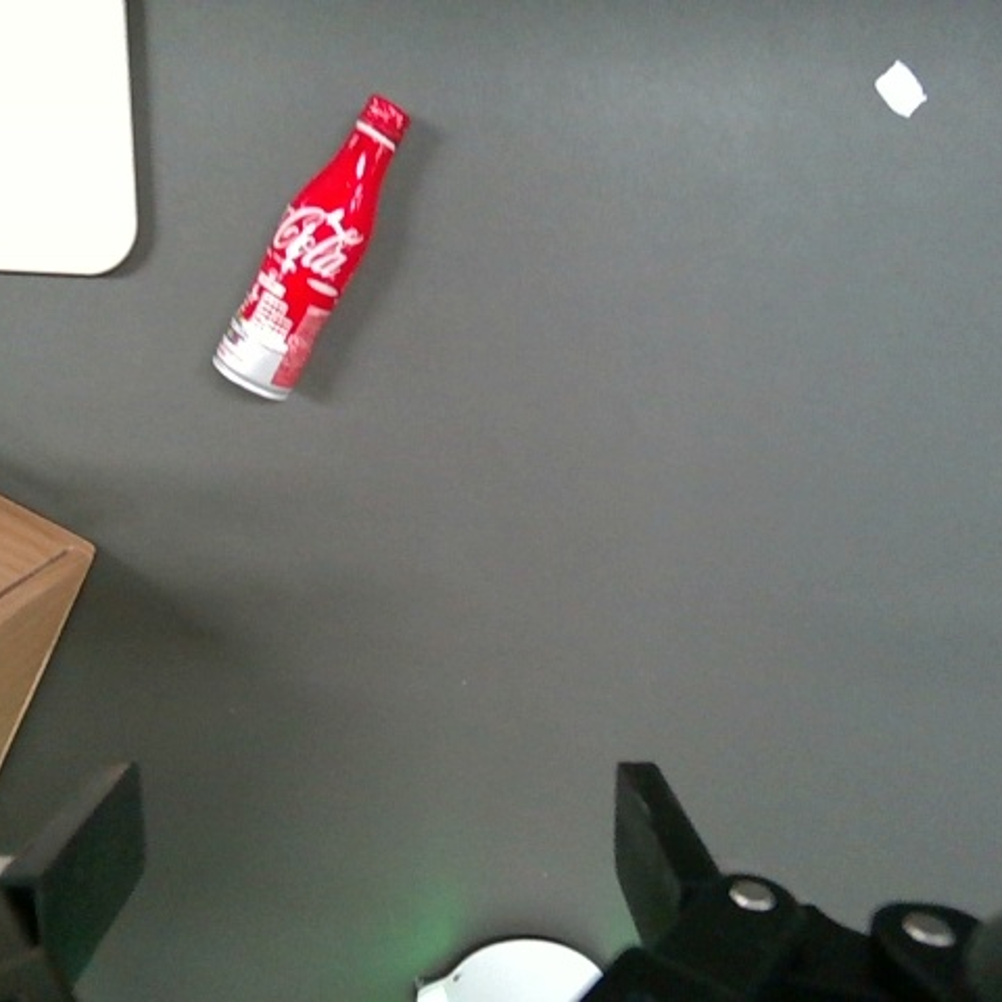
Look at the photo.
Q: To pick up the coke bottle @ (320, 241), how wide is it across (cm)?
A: Best guess: 4.9 cm.
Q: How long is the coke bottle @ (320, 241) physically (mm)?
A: My estimate is 186 mm.
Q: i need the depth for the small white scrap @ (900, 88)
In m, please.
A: Roughly 0.476 m.
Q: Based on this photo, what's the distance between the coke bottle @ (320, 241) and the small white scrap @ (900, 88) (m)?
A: ~0.358 m
